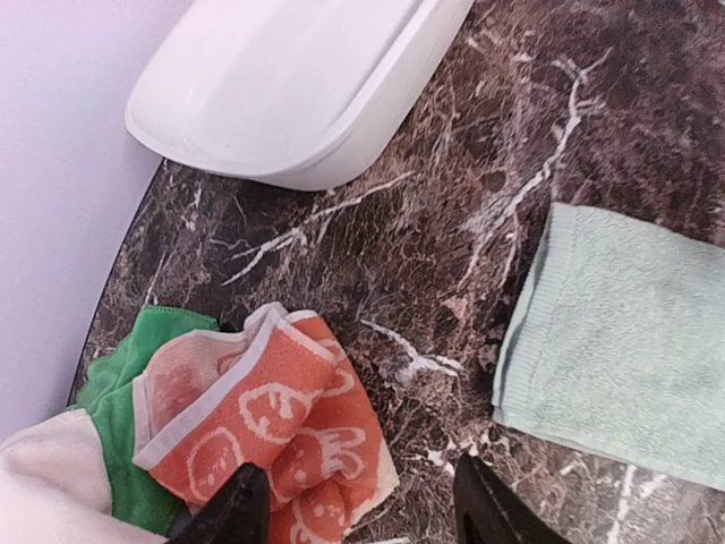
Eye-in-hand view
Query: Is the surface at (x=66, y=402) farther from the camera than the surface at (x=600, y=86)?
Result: yes
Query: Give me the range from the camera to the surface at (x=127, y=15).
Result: 296 mm
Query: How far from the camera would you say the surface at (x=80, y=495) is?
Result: 174 mm
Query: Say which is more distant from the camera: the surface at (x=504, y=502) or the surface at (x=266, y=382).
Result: the surface at (x=266, y=382)
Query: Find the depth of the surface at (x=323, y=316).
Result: 259 mm
